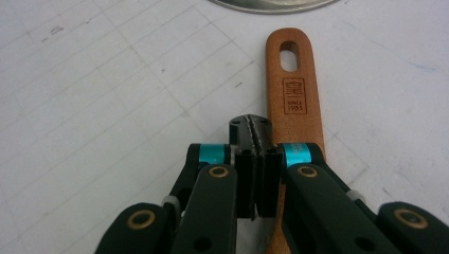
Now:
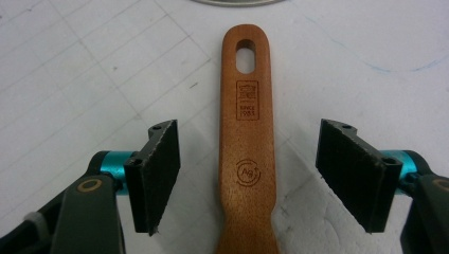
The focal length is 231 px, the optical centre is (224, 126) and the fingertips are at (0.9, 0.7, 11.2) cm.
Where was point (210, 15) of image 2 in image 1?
[251, 22]
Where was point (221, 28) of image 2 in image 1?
[262, 33]
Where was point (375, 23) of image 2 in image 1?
[414, 25]
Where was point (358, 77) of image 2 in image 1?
[402, 76]
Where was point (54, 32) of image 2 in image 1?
[108, 40]
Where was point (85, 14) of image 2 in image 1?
[135, 24]
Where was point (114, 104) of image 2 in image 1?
[163, 102]
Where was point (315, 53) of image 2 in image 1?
[355, 54]
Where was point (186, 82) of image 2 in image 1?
[231, 81]
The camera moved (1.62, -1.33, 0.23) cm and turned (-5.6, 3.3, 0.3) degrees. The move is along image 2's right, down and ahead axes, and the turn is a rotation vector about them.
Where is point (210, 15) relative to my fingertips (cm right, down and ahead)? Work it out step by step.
Match in image 1: (251, 22)
Lens distortion: small
Corrected for the turn = (251, 22) rotated by (5.6, -3.3, -0.3) degrees = (238, -6)
Shift in x = 238 - 210 = 28 px
Pixels from centre = 238 - 224 = 14 px
Depth = (focal length · move right - pixels from centre · move ahead) / shift = (231 · 1.62 - 14 · 0.23) / 28 = (374.22 - 3.22) / 28 = 371 / 28 = 13.2 cm
Right of the camera = (x - centre x) · depth / focal length = (210 - 224) · 13.2 / 231 = -0.8 cm
Down from the camera = (y - centre y) · depth / focal length = (15 - 126) · 13.2 / 231 = -6.3 cm
From the fingertips = (right, down, depth) - fingertips = (-0.8, -6.3, 13.2) - (0.9, 0.7, 11.2) = (-1.7, -7.0, 2.0) cm
Would the fingertips close on that exact spot? no
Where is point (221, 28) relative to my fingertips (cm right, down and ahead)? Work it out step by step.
Match in image 1: (262, 33)
Lens distortion: small
Corrected for the turn = (262, 33) rotated by (5.6, -3.3, -0.3) degrees = (249, 6)
Shift in x = 249 - 221 = 28 px
Pixels from centre = 249 - 224 = 25 px
Depth = (focal length · move right - pixels from centre · move ahead) / shift = (231 · 1.62 - 25 · 0.23) / 28 = (374.22 - 5.75) / 28 = 368.47 / 28 = 13.2 cm
Right of the camera = (x - centre x) · depth / focal length = (221 - 224) · 13.2 / 231 = -0.2 cm
Down from the camera = (y - centre y) · depth / focal length = (28 - 126) · 13.2 / 231 = -5.6 cm
From the fingertips = (right, down, depth) - fingertips = (-0.2, -5.6, 13.2) - (0.9, 0.7, 11.2) = (-1.1, -6.3, 2.0) cm
Would the fingertips close on that exact spot? no
